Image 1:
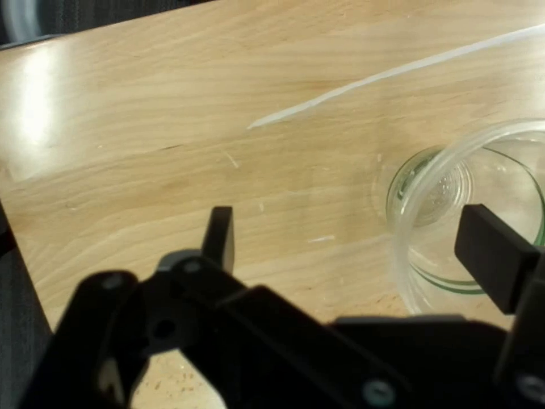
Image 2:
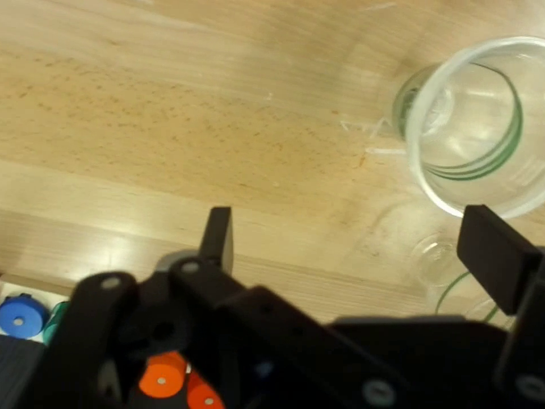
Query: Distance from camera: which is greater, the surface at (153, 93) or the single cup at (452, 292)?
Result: single cup at (452, 292)
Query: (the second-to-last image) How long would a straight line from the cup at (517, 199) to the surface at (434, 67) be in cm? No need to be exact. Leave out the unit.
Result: 10
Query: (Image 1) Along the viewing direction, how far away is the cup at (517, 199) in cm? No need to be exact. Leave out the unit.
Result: 27
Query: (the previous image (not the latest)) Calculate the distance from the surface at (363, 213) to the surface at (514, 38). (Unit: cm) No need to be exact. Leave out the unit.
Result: 14
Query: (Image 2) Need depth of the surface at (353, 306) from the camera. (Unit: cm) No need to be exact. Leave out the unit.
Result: 39
